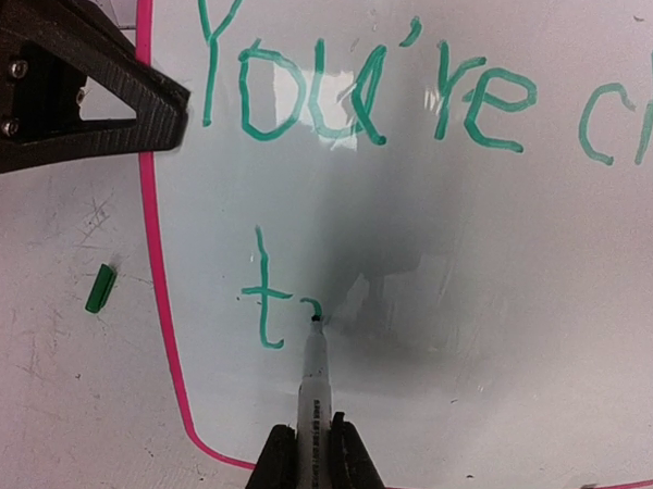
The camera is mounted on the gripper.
Query: camera to the spot at pixel (592, 418) distance pls
Answer in millimetres. Just the number.
Result: 141
Query: Do you think the spot at pixel (291, 258) or the spot at pixel (115, 158) is closer to the camera?
Result: spot at pixel (291, 258)
Query: Estimate the distance from the camera to the marker at (315, 371). Answer in millimetres. Just the number.
Result: 110
Query: Please estimate how far the whiteboard at (460, 316) lies from the marker at (315, 371). Answer in millimetres. Just the number.
Result: 57
Query: I'd like the distance from the camera to the whiteboard at (460, 316). Answer in millimetres. Just the number.
Result: 129
Query: Compute the depth difference, the spot at pixel (401, 363) minus the spot at pixel (448, 179). Answer in millimetres. Just the number.
Result: 32
Query: Ranking the spot at pixel (628, 133) and the spot at pixel (555, 411) by distance from the camera, which comes out farther?
Result: spot at pixel (555, 411)
